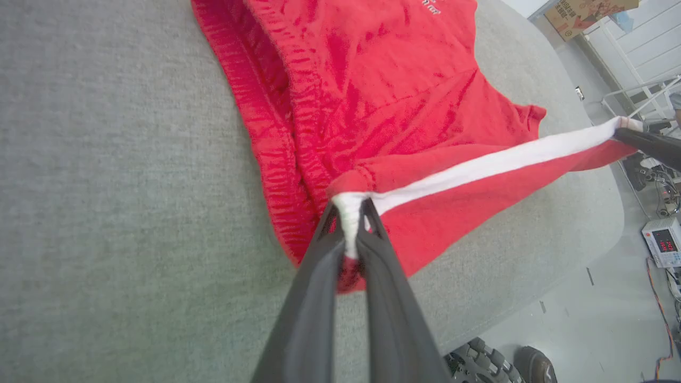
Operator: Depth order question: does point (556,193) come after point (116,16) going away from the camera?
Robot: yes
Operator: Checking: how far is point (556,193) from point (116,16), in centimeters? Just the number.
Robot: 42.0
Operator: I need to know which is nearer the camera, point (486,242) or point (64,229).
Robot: point (64,229)
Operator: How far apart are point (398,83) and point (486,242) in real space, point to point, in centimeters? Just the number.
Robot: 14.9
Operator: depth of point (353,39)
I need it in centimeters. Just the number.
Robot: 17.3
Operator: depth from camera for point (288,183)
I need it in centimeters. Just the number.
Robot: 13.1
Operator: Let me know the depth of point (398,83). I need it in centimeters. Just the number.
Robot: 19.1
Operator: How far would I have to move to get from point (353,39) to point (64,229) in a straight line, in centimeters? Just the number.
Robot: 17.9
